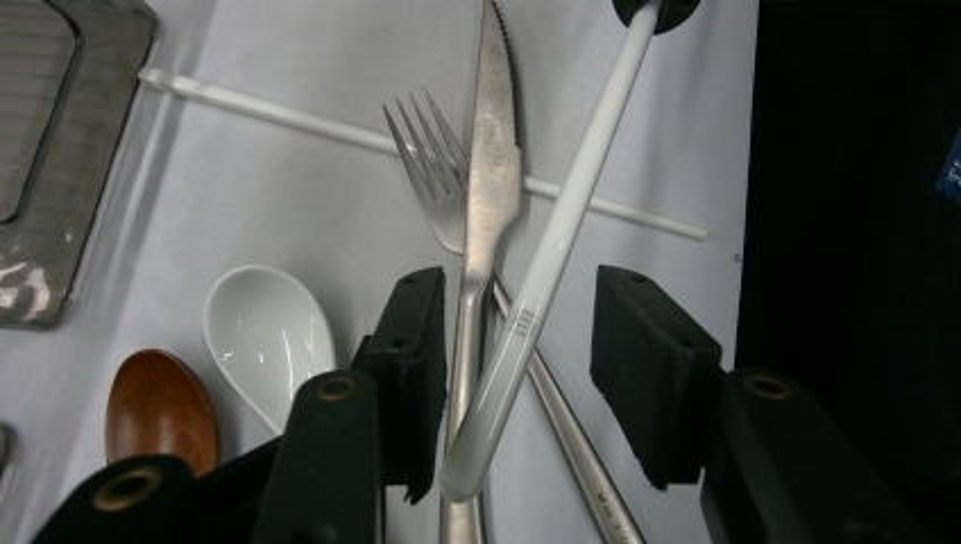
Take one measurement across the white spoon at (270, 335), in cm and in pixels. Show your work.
Actual size: about 4.2 cm
Edges: (228, 378), (311, 294)
Apparent size = sqrt((311 - 228)^2 + (378 - 294)^2) = 118 px
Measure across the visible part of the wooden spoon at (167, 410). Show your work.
Actual size: about 3.9 cm
Edges: (107, 401), (215, 418)
Apparent size = sqrt((215 - 107)^2 + (418 - 401)^2) = 109 px
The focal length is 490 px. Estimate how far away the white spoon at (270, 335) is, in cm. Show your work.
Depth = focal length * actual size / apparent size = 490 * 4.2 / 118 = 17.4 cm
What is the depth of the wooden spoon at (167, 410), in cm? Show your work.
Depth = focal length * actual size / apparent size = 490 * 3.9 / 109 = 17.5 cm
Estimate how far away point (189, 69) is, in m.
0.220
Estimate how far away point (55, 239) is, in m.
0.190
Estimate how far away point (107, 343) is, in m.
0.196
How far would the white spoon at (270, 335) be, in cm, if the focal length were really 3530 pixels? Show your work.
Depth = focal length * actual size / apparent size = 3530 * 4.2 / 118 = 125.6 cm
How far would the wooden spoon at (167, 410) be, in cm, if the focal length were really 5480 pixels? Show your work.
Depth = focal length * actual size / apparent size = 5480 * 3.9 / 109 = 196.1 cm
